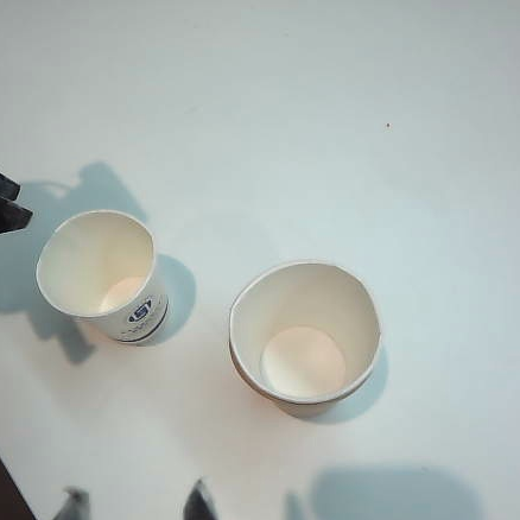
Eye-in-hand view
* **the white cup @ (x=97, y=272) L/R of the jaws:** Left
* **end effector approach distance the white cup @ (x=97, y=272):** 265 millimetres
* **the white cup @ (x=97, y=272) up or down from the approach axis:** Down
